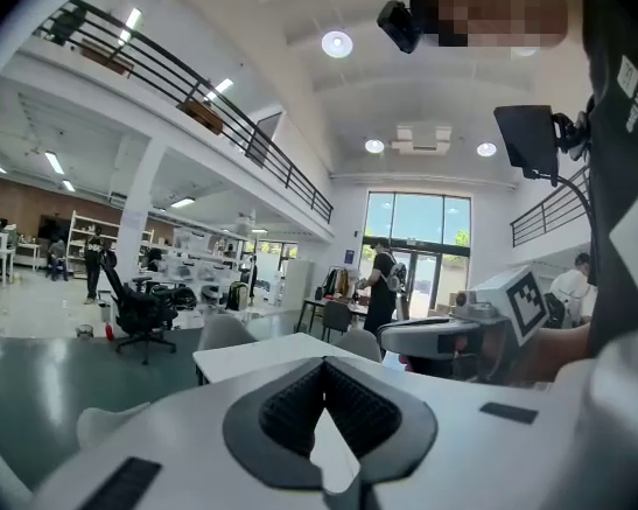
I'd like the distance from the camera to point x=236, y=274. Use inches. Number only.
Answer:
106.5
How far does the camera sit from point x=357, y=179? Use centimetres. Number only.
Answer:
526.0
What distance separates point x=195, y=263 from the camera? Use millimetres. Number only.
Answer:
2164
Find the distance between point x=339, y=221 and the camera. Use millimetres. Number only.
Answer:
5569
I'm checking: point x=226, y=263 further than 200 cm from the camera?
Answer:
yes
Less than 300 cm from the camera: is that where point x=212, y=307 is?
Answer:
yes
